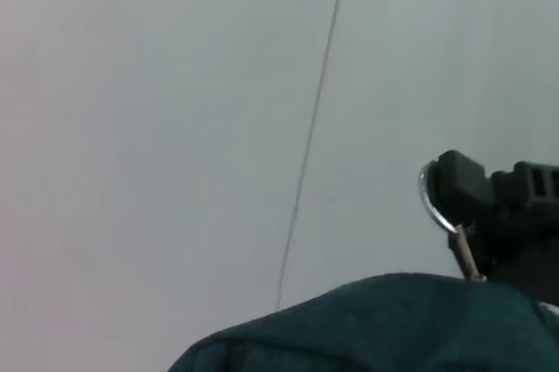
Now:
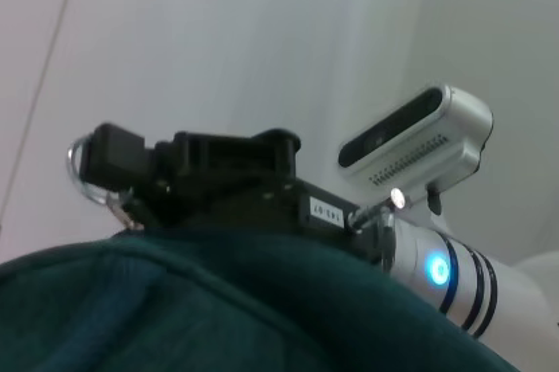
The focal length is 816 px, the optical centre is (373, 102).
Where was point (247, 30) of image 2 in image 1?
[475, 103]
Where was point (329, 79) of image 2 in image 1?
[558, 144]
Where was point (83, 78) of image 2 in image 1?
[336, 165]
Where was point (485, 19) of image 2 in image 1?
out of view
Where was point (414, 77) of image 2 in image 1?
out of view
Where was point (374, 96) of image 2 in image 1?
out of view
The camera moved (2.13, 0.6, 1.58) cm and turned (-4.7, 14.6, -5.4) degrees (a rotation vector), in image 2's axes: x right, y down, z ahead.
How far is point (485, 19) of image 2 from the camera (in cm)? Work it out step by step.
Match in image 1: out of view, so can't triangulate
Depth by eye ≈ 154.5 cm
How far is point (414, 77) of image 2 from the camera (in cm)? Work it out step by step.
Match in image 1: out of view, so can't triangulate
Depth by eye ≈ 154.7 cm
